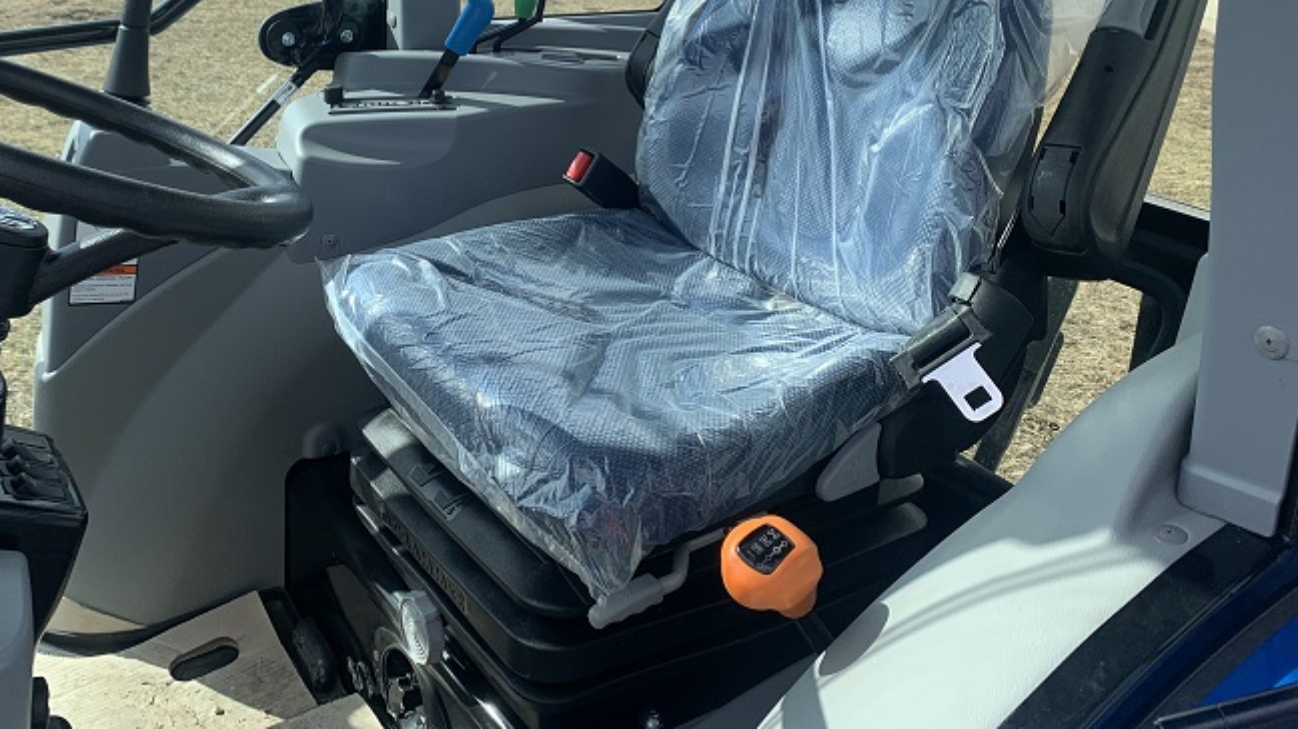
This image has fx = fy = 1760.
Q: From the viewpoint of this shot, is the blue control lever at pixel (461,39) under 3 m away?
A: Yes
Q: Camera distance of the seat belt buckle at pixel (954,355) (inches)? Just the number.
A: 55.9
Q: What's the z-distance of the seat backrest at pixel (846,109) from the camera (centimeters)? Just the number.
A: 167.6
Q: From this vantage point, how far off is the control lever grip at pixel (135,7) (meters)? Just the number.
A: 1.797
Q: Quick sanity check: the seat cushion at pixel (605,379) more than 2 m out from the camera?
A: No
